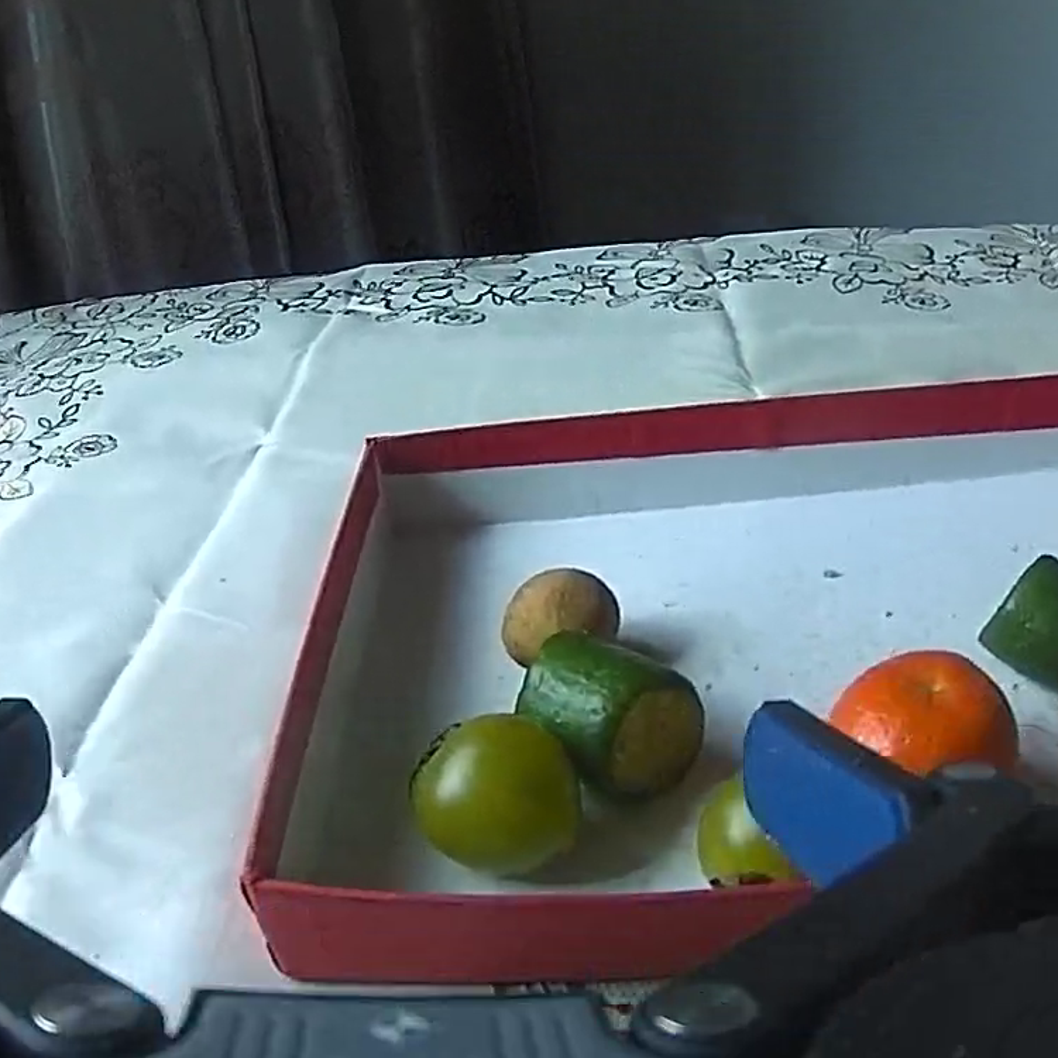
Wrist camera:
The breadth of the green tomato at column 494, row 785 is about 34 millimeters.
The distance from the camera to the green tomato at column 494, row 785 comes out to 206 millimeters.
